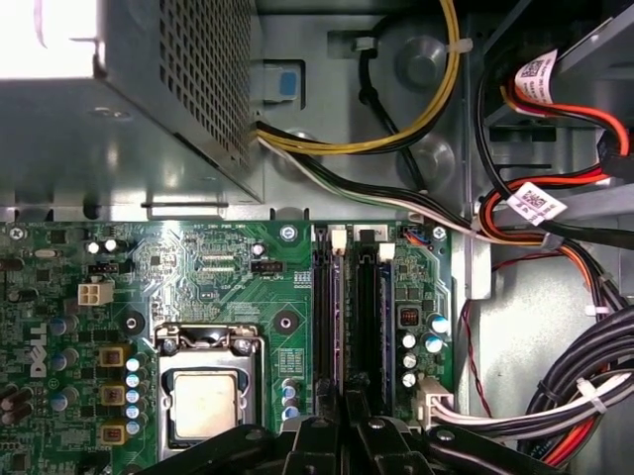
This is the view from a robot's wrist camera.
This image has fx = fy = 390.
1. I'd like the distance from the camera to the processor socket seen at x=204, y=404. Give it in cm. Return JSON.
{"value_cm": 18.3}
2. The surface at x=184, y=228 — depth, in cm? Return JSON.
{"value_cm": 19.1}
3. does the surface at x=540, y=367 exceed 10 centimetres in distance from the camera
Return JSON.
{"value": true}
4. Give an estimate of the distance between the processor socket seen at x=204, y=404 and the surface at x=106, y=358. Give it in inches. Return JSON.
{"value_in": 2.0}
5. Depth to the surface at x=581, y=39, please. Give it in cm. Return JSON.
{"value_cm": 12.3}
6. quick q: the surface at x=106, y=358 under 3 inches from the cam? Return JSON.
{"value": false}
